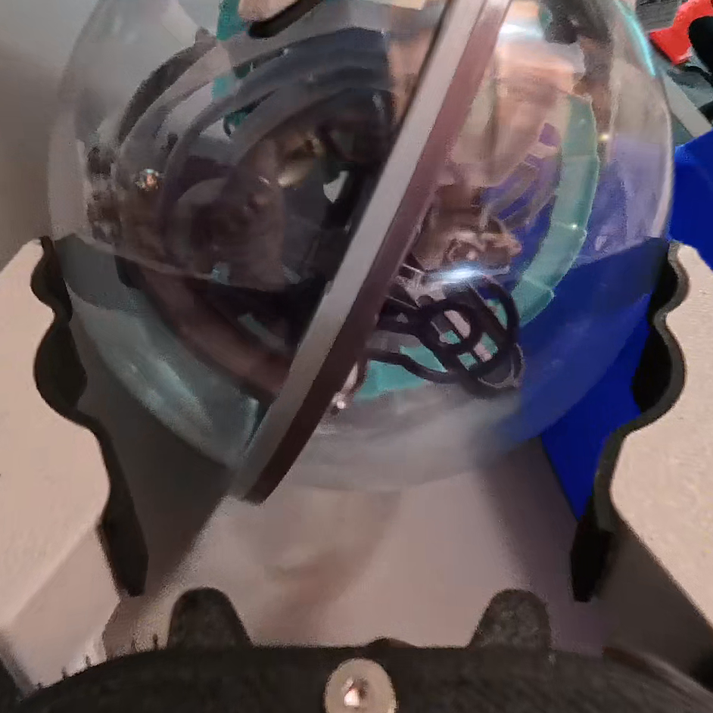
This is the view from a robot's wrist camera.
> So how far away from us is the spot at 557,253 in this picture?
104 mm or so.
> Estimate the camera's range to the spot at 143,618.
Depth: 176 mm.
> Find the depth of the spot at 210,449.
It's 123 mm away.
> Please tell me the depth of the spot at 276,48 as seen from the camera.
That's 94 mm.
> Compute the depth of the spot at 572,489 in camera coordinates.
256 mm from the camera.
